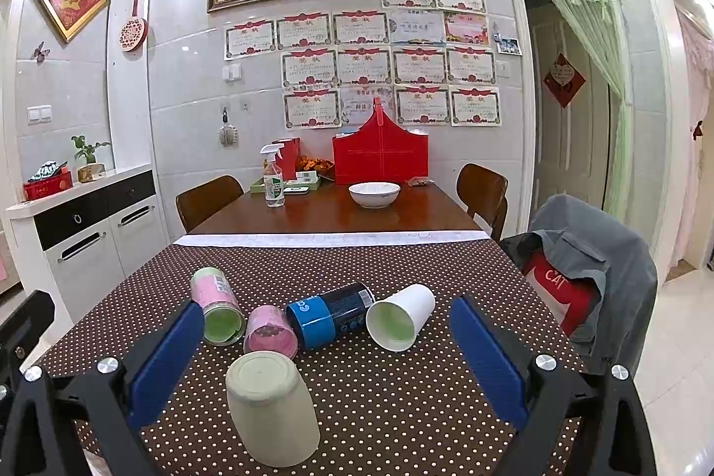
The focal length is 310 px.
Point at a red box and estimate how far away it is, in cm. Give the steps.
Position in the image: (380, 155)
Edge pixels: (332, 142), (428, 139)
Apparent span = sqrt((428 - 332)^2 + (142 - 139)^2) = 96 px
Actual span: about 42.1 cm
Distance from the camera = focal length * actual span / apparent span = 310 * 42.1 / 96 = 135.9 cm
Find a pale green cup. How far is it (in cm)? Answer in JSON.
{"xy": [273, 409], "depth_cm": 19.7}
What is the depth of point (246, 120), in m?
1.511
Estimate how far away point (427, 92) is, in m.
1.365
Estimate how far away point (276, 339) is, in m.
0.352
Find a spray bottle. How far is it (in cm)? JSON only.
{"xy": [274, 178], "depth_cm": 105.1}
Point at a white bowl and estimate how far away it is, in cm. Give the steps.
Position in the image: (373, 195)
Edge pixels: (351, 195), (397, 195)
Apparent span = 397 - 351 = 46 px
Actual span: about 14.9 cm
Distance from the camera = focal length * actual span / apparent span = 310 * 14.9 / 46 = 100.4 cm
